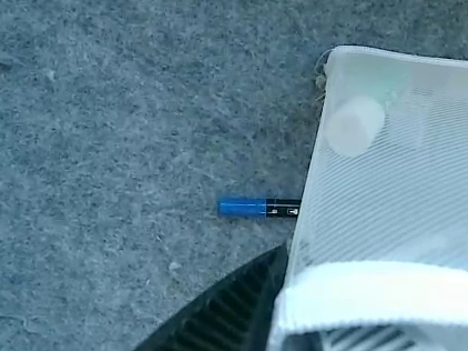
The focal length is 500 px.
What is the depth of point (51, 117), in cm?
25.3
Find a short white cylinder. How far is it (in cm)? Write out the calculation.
Location: (355, 127)
Edge pixels: (336, 152), (371, 99)
Span in the image = sqrt((371 - 336)**2 + (152 - 99)**2) = 64 px
Physical span ~ 3.3 cm
Depth = focal length * physical span / span in the image = 500 * 3.3 / 64 = 25.8 cm
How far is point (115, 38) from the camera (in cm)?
25.5
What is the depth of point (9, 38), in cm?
24.8
